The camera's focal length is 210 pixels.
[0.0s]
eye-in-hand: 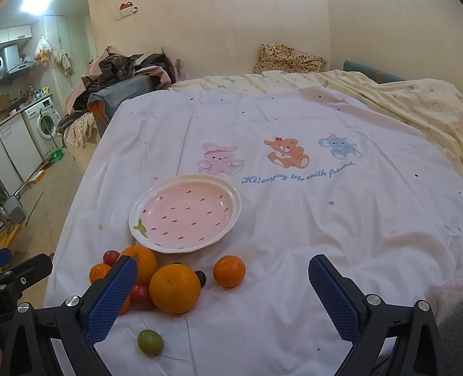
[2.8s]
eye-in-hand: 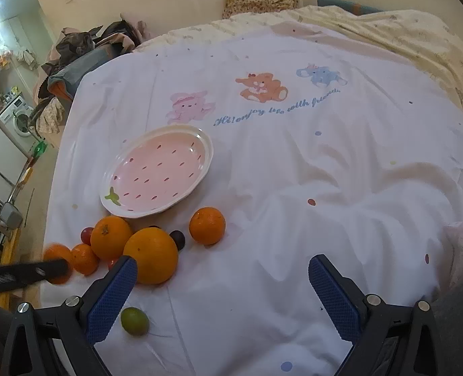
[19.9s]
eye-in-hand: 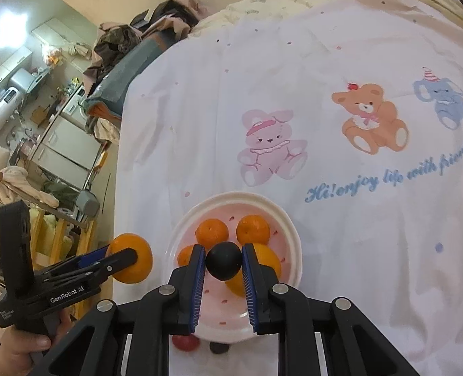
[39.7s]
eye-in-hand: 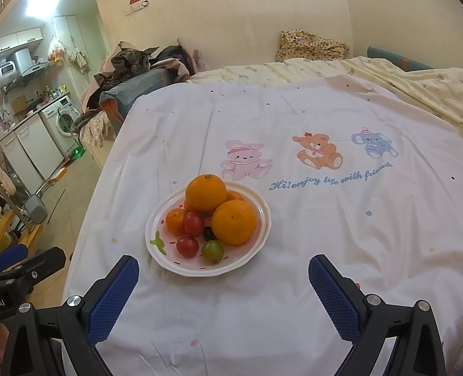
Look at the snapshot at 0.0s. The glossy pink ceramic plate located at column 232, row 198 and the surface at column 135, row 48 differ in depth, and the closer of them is the glossy pink ceramic plate located at column 232, row 198.
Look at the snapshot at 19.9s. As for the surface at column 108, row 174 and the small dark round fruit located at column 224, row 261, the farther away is the surface at column 108, row 174.
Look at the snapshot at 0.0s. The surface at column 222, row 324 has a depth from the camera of 198 millimetres.
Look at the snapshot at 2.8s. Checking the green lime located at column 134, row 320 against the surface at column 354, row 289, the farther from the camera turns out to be the green lime located at column 134, row 320.
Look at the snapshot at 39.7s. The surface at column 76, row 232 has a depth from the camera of 1088 millimetres.
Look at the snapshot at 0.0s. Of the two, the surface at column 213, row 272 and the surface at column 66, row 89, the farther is the surface at column 66, row 89.
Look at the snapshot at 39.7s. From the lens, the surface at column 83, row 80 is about 2232 millimetres away.
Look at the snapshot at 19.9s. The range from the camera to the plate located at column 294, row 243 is 216 millimetres.
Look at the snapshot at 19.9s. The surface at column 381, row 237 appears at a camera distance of 175 millimetres.
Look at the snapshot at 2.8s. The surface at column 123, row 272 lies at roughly 88 millimetres from the camera.
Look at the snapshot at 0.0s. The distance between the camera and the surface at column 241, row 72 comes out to 1606 millimetres.
